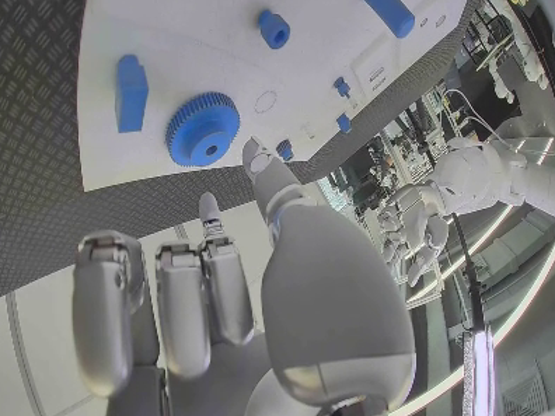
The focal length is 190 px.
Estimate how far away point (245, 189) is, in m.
0.347
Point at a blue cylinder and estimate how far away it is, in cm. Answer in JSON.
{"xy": [273, 28], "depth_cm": 7.3}
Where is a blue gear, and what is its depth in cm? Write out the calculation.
Position in the image: (203, 129)
Opposite edges: (173, 159), (232, 101)
Apparent size = sqrt((232 - 173)**2 + (159 - 101)**2) = 83 px
Real size ~ 5.8 cm
Depth = focal length * real size / apparent size = 190 * 5.8 / 83 = 13.3 cm
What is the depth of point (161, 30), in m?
0.063
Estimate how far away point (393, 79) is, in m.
0.246
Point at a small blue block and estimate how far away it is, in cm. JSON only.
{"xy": [131, 80], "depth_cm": 6.1}
